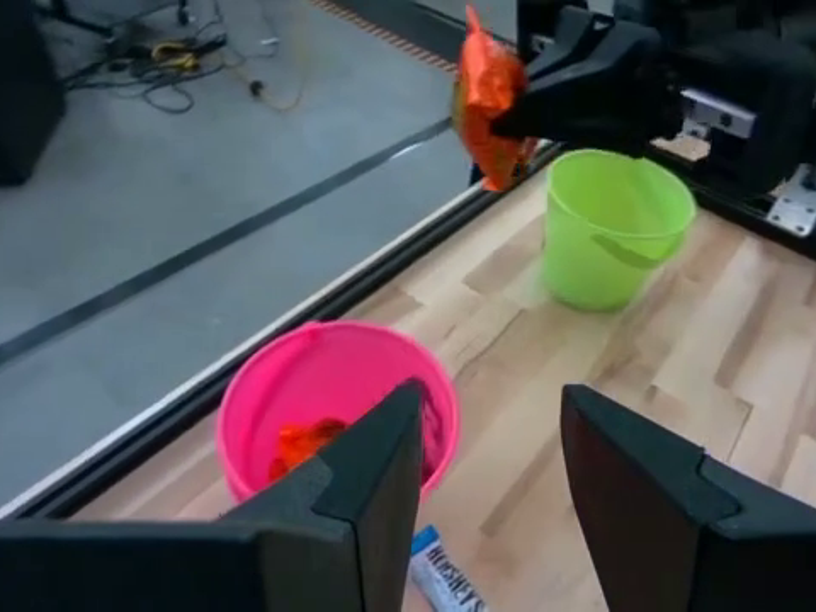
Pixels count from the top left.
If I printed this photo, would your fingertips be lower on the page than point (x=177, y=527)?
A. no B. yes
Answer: A.
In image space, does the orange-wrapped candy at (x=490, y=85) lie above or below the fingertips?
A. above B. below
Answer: A.
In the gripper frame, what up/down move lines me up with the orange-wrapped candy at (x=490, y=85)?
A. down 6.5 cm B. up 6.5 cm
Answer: B.
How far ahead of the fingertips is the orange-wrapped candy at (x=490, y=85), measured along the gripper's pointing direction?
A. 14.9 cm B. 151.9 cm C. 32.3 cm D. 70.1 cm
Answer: A.
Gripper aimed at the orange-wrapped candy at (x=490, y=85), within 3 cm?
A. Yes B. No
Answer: B.
